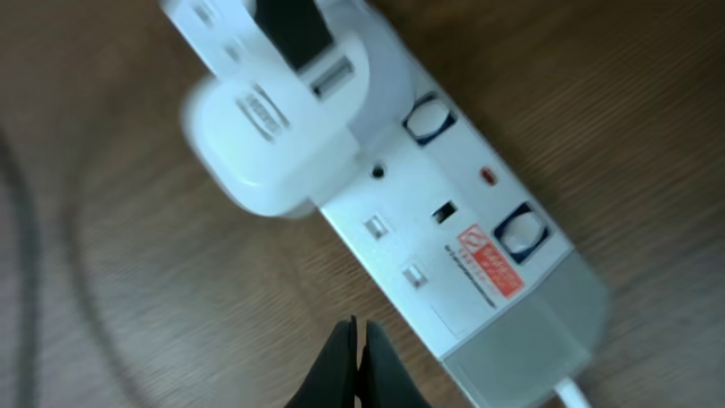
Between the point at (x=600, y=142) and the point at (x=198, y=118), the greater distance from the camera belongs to the point at (x=600, y=142).
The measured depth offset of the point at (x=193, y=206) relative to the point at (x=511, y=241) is 3.6cm.
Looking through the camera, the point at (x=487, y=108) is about 15.8cm away.
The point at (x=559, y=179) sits 15.3cm from the camera.
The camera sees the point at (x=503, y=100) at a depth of 15.8cm.
